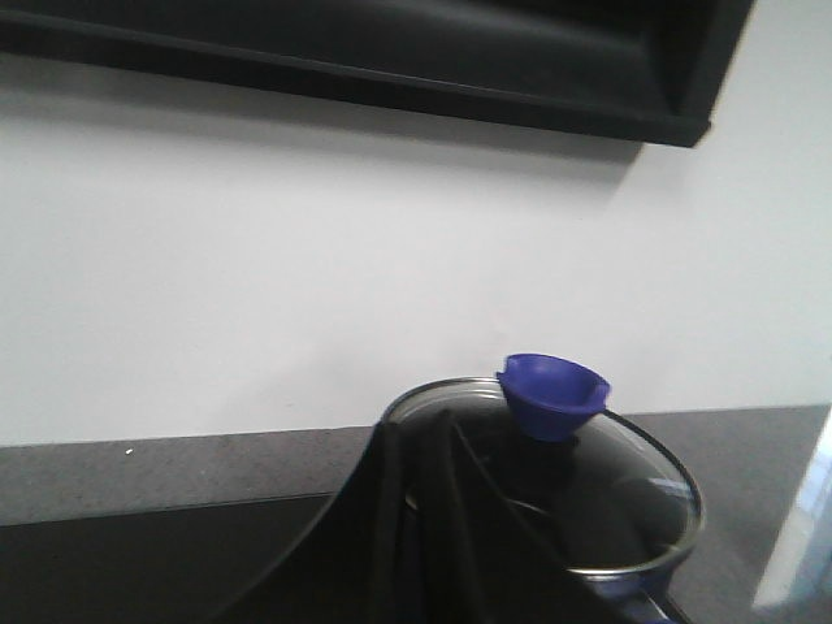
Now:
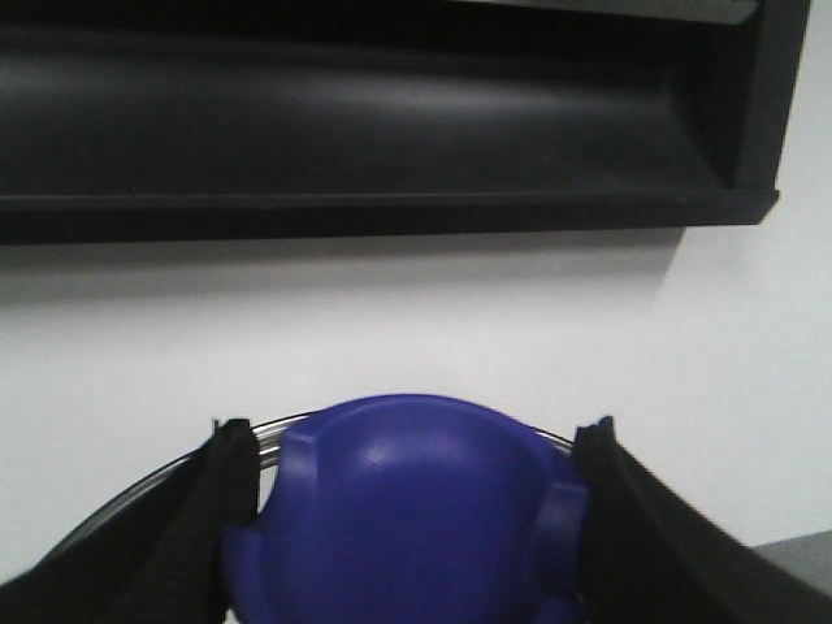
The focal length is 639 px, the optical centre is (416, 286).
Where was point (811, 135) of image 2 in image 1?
[751, 91]
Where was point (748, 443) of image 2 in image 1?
[666, 333]
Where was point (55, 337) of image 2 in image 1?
[157, 159]
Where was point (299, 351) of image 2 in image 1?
[334, 202]
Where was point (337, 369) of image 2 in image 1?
[361, 221]
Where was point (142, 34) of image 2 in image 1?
out of view
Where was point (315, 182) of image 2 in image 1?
[370, 63]
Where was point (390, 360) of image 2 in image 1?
[401, 221]
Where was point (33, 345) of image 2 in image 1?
[140, 162]
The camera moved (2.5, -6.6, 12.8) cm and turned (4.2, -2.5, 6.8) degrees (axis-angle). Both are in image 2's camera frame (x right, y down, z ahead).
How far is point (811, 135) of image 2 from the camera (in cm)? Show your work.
Same point in image 1: (751, 91)
Lens distortion: small
Without the rotation = (751, 91) rotated by (-4.2, 2.5, -6.8) degrees = (756, 98)
Parallax in x = 756 - 811 = -55 px
Pixels from centre = 756 - 416 = 340 px
Depth = (focal length * move right - pixels from centre * move ahead) / parallax = (639 * 2.5 - 340 * 12.8) / (-55) = (1597.5 - 4352) / (-55) = -2754.5 / (-55) = 50.1 cm
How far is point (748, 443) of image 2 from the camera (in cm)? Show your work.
Same point in image 1: (666, 333)
Lens distortion: small
Without the rotation = (666, 333) rotated by (-4.2, 2.5, -6.8) degrees = (707, 349)
Parallax in y = 349 - 443 = -94 px
Pixels from centre = 349 - 286 = 63 px
Depth = (focal length * move down - pixels from centre * move ahead) / parallax = (639 * (-6.6) - 63 * 12.8) / (-94) = (-4217.4 - 806.4) / (-94) = -5023.8 / (-94) = 53.4 cm
